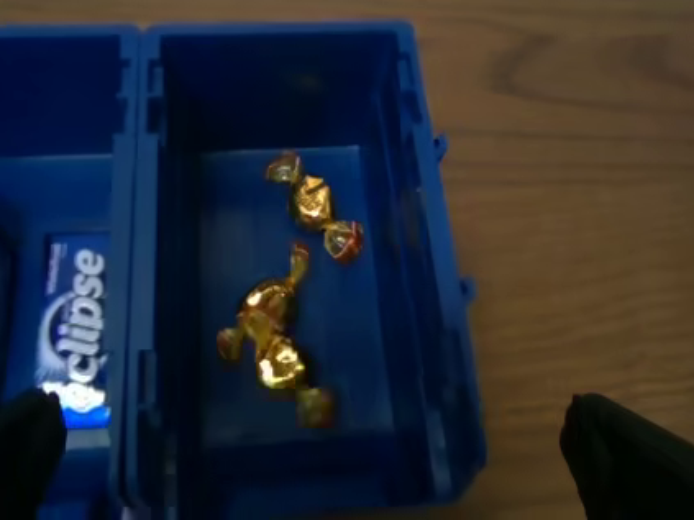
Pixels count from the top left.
Quick one: is the blue mint pack located at x=71, y=358 leftward of the tool tip? Write 1 for yes and 0 for no.
Answer:
1
how far is the gold-wrapped candy located at x=312, y=210 off the gripper centerline, left or right, in centimetres? Just the number. Use signs: + is right.
Answer:
-0.6
Right or left: which way to slide the gripper toward the blue three-compartment tray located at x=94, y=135?
Answer:
left
